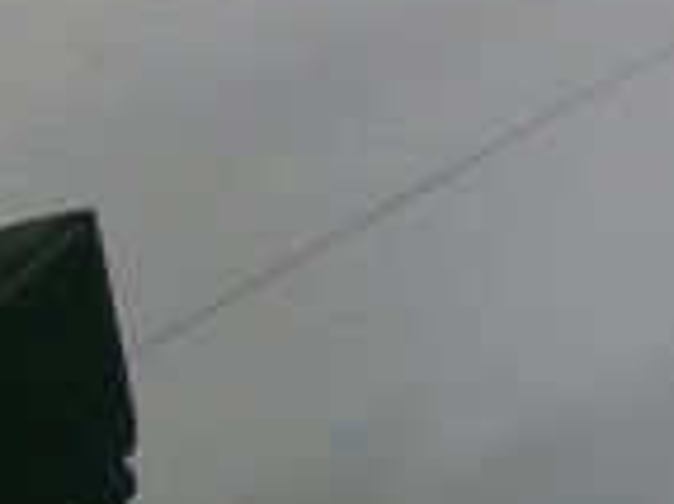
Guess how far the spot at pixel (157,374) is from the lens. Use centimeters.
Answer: about 13.8 centimeters
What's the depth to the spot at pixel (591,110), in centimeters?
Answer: about 15.4 centimeters
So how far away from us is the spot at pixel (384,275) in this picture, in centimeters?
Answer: about 14.3 centimeters
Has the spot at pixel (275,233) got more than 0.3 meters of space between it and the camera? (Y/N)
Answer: N
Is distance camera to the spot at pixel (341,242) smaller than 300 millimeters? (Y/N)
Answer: Y
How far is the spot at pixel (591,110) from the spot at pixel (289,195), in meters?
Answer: about 0.047 meters
